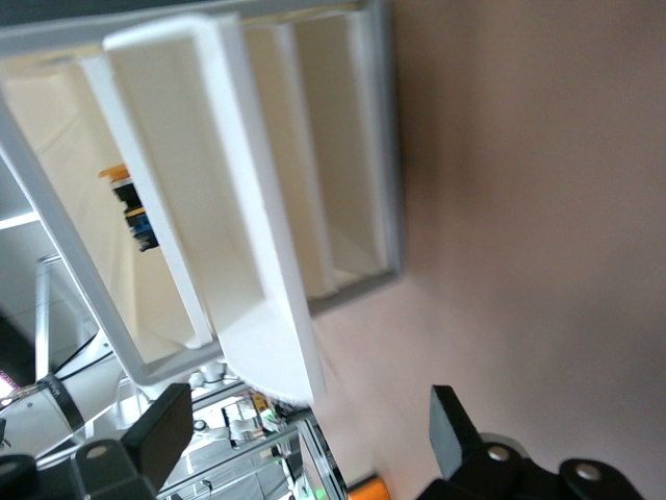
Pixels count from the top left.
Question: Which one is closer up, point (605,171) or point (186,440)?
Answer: point (186,440)

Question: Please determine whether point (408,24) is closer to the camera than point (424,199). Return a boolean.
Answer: true

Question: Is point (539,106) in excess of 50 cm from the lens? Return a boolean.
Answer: false

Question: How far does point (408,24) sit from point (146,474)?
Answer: 32.8 cm

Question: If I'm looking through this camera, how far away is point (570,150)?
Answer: 22.2 cm

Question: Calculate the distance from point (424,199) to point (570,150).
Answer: 15.6 cm

